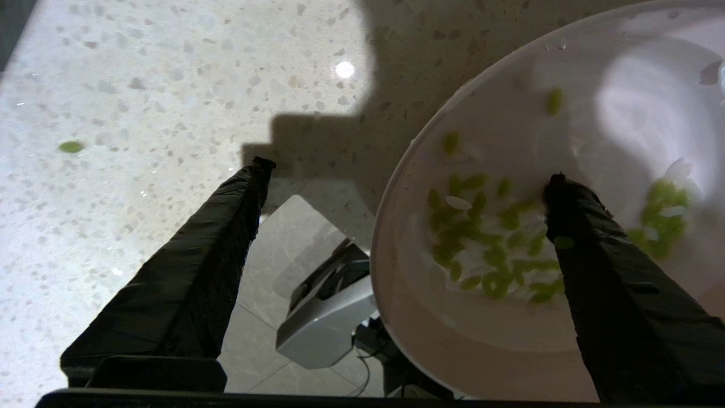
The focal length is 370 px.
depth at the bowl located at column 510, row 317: 16 centimeters
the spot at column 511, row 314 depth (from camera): 16 centimeters
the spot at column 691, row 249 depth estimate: 15 centimeters
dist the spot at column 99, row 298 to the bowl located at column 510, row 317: 20 centimeters
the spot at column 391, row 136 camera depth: 15 centimeters
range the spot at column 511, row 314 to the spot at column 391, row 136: 9 centimeters
